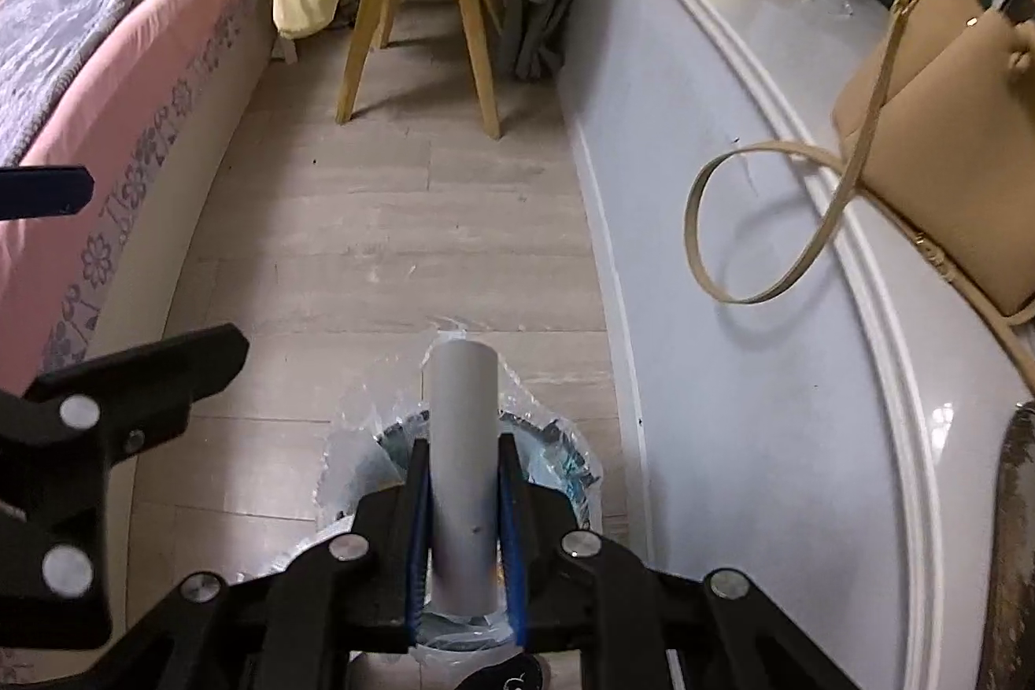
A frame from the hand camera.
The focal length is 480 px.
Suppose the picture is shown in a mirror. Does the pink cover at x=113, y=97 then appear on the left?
no
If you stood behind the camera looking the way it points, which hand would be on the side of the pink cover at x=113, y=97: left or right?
left
